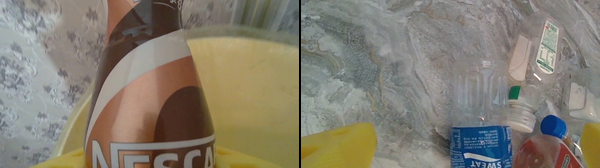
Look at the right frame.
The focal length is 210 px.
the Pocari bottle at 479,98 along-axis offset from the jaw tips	10.8cm
